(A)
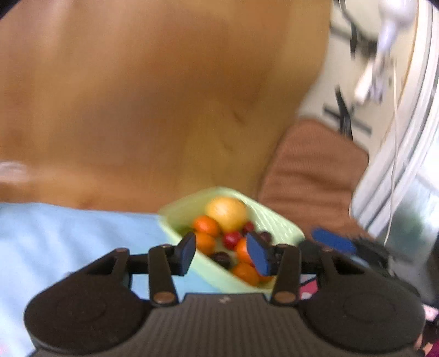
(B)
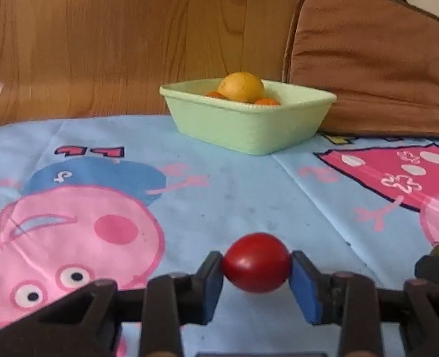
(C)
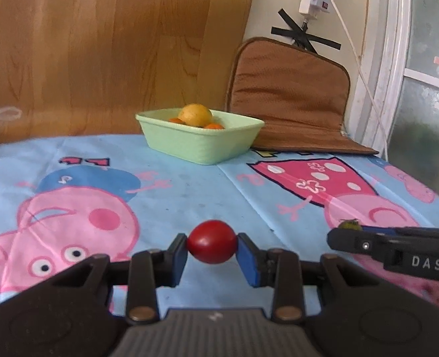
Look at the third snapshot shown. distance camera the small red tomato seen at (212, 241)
13.7 centimetres
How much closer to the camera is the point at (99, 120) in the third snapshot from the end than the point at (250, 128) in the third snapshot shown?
11.7 centimetres
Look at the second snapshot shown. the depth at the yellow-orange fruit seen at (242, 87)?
42.5 centimetres
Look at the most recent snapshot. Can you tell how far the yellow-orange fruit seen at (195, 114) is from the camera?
42.7 centimetres
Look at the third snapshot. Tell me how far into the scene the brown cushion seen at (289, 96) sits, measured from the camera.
56.7 centimetres
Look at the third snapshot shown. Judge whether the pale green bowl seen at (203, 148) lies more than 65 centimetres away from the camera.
nope
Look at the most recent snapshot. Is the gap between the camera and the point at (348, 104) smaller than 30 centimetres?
nope
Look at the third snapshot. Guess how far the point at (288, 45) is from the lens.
51.2 centimetres
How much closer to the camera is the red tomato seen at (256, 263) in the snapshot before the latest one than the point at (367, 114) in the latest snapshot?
51.8 centimetres
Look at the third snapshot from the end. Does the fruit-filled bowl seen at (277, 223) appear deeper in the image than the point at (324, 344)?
yep
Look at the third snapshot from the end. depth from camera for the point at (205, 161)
36.2 centimetres
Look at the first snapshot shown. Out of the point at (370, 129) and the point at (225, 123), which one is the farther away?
the point at (370, 129)
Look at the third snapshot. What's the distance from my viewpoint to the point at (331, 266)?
8.5 centimetres
